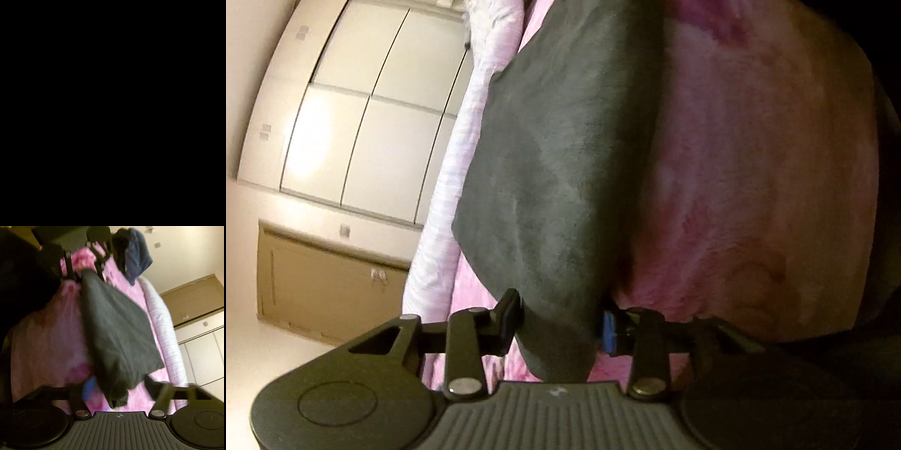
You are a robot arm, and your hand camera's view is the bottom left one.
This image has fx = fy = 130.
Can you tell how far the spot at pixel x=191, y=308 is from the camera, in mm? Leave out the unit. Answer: 2333
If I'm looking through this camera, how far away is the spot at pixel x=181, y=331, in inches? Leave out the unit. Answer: 92.1
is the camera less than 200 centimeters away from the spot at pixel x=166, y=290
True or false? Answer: False.
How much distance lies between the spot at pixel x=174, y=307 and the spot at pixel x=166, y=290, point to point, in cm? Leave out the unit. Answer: 53.3
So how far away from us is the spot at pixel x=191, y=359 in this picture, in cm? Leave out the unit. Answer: 209.3
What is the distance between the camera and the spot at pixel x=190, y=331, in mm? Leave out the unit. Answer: 2233
